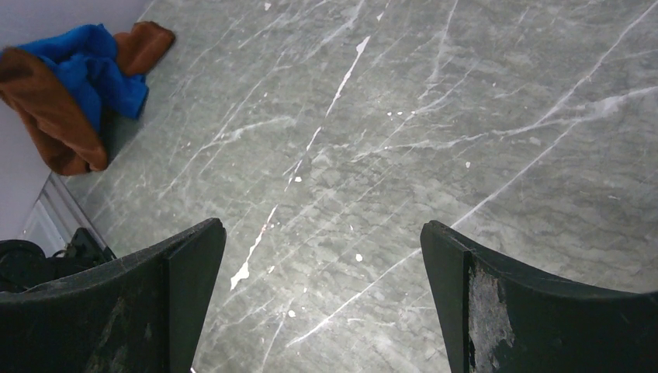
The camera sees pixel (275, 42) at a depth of 43.8 centimetres.
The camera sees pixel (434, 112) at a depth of 31.7 centimetres.
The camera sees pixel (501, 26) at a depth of 30.2 centimetres.
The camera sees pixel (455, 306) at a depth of 10.7 centimetres.
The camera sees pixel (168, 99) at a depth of 52.8 centimetres.
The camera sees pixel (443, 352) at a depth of 27.1 centimetres.
